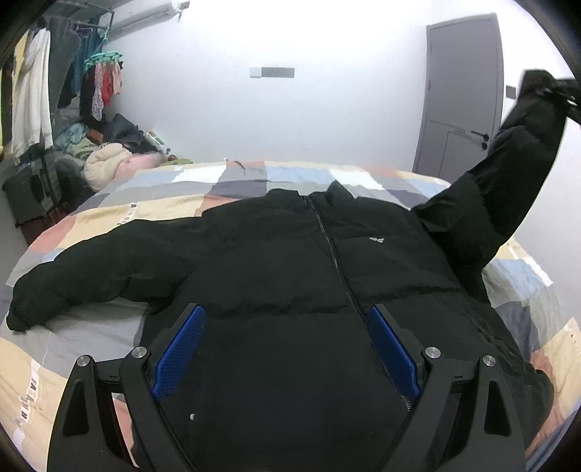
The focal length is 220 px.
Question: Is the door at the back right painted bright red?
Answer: No, it's grey.

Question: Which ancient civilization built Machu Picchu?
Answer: The Inca built Machu Picchu in the 15th century.

Question: Which is nearer in depth, point (131, 152) or point (342, 385)? Tell me briefly.
Answer: Point (342, 385), by the look of it.

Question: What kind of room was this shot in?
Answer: A bedroom

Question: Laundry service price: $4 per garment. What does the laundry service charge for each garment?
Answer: It charges $4 per garment.

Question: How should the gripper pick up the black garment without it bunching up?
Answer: Pinch it at both shoulder seams and lift slowly so it hangs straight.

